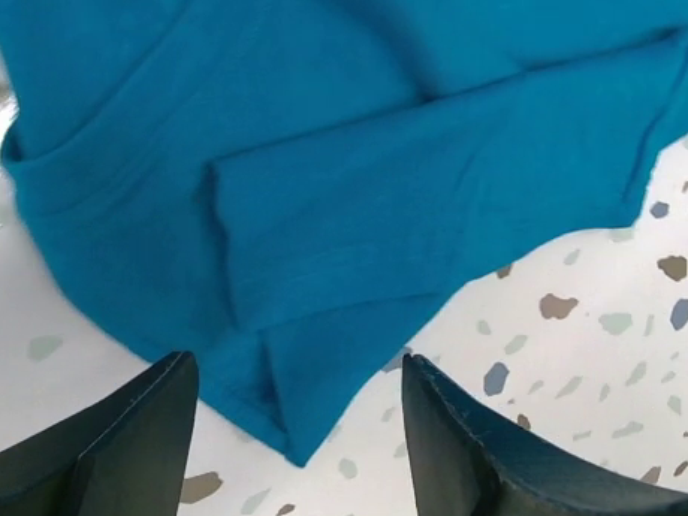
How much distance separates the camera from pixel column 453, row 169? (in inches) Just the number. 8
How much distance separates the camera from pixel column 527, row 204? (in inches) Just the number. 8
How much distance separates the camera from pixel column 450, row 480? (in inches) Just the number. 4
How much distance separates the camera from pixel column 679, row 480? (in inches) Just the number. 12
